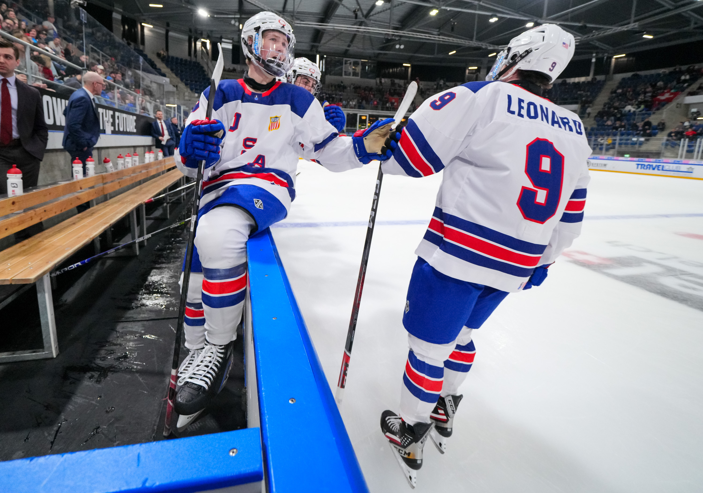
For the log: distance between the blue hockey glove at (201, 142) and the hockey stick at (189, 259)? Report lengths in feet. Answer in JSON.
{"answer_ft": 1.4}
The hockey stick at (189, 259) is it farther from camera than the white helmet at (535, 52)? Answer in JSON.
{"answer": true}
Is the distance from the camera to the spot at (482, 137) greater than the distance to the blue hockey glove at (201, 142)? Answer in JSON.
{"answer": false}
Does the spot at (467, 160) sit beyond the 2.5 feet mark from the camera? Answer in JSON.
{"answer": true}
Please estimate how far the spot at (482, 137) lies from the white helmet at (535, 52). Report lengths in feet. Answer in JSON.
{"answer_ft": 1.1}
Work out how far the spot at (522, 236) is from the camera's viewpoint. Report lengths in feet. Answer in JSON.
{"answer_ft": 4.1}
